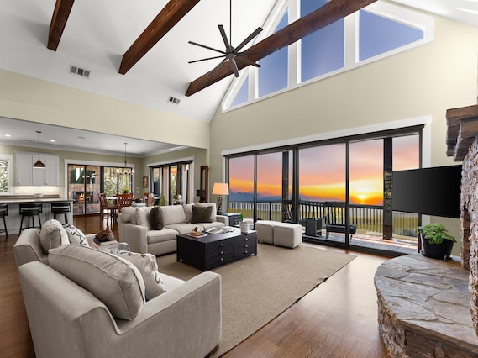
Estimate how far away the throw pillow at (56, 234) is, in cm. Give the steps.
Edge pixels: (46, 221), (57, 247)
Physical span ≈ 27.4 cm
Apparent span = √((57 - 46)² + (247 - 221)²) = 28 px
Focal length ≈ 230 px
Depth = focal length · physical span / apparent span = 230 · 27.4 / 28 = 225.1 cm
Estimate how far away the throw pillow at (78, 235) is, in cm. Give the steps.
Edge pixels: (63, 225), (89, 245)
Physical span ≈ 35.9 cm
Apparent span = √((89 - 63)² + (245 - 225)²) = 33 px
Depth = focal length · physical span / apparent span = 230 · 35.9 / 33 = 250.2 cm
